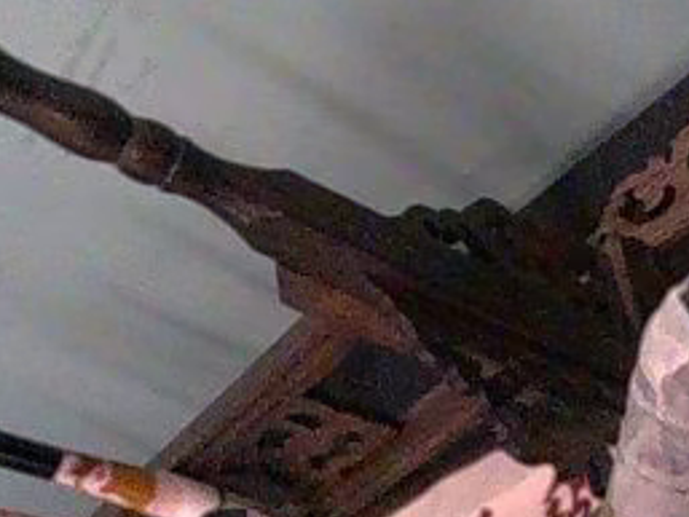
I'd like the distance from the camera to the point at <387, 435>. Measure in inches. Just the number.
11.4

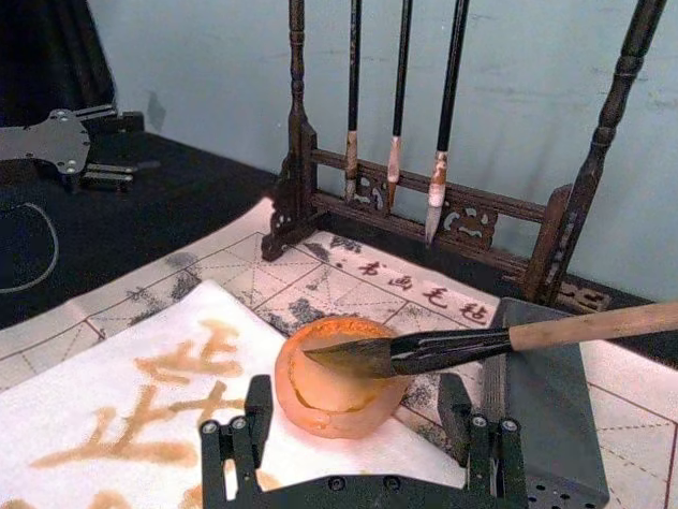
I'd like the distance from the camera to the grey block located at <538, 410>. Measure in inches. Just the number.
8.3

